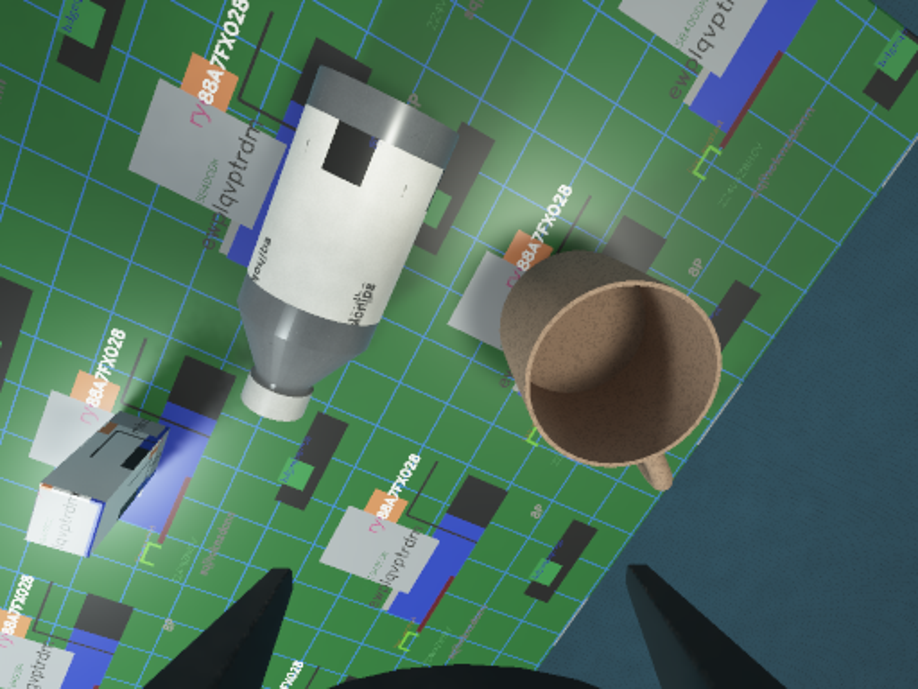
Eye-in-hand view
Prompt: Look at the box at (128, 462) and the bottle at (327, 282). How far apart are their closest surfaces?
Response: 0.058 m

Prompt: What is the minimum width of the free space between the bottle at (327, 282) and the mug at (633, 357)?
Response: 0.056 m

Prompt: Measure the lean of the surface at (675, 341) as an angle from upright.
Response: 1°

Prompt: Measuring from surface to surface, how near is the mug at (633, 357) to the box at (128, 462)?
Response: 0.180 m

